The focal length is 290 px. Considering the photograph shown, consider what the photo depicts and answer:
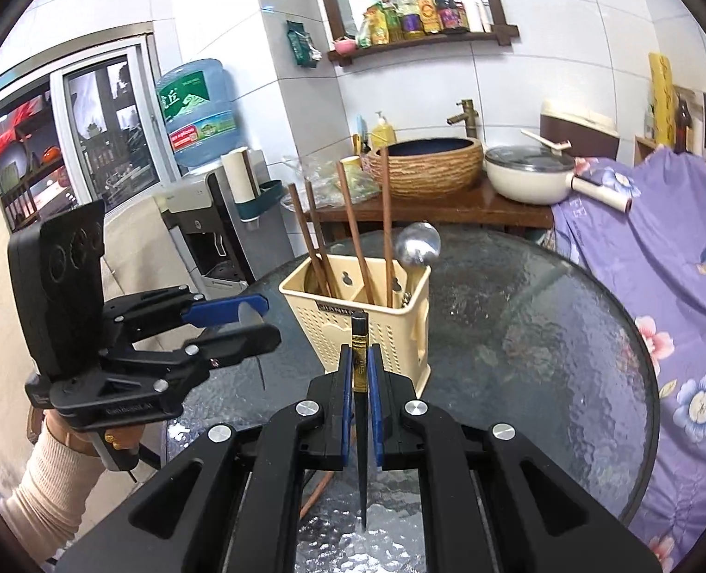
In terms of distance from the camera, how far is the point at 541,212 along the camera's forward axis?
626mm

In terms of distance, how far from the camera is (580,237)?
21.71 inches

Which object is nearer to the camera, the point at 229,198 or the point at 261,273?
the point at 229,198

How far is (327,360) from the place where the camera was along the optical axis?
35.3cm

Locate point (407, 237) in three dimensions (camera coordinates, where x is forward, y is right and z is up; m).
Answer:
(0.280, 0.054, 0.049)

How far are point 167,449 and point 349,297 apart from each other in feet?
1.177

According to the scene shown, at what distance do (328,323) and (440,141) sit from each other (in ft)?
3.137

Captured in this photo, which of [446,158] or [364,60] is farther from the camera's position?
[364,60]

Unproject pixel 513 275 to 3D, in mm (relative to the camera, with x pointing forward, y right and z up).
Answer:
(462, 292, 18)

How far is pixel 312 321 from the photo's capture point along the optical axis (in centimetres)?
30.0

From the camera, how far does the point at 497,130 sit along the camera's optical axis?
0.896 meters

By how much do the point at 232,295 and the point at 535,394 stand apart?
3.526 ft

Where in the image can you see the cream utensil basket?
(358, 304)

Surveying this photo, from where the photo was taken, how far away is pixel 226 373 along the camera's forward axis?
423mm

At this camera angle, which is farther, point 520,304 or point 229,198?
point 229,198

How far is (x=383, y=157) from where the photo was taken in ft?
0.833

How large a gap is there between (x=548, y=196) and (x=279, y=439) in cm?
80.6

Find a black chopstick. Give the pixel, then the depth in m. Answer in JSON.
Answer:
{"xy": [360, 345], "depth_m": 0.128}

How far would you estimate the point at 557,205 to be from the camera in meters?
0.616

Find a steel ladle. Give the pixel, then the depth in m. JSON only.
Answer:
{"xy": [416, 243], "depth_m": 0.274}
